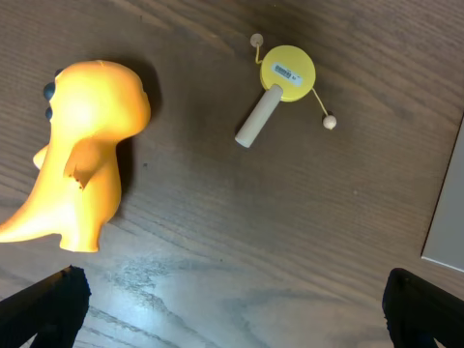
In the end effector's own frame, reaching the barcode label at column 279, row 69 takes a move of 4.2 cm right, 3.4 cm up and 21.8 cm forward.
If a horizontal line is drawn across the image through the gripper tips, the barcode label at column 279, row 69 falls above it.
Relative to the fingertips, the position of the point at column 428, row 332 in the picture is lower.
